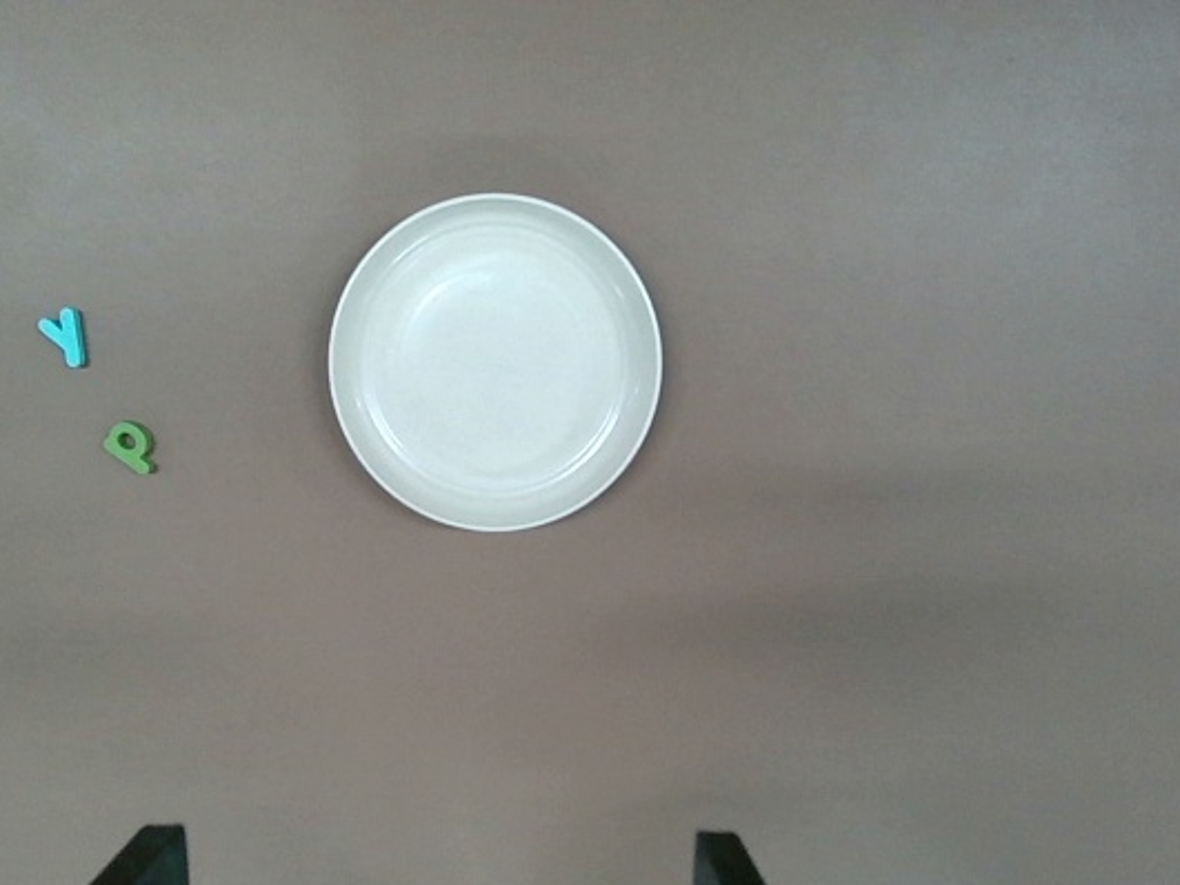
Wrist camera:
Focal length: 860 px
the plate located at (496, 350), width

197 millimeters

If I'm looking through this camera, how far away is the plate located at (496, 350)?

527 millimeters

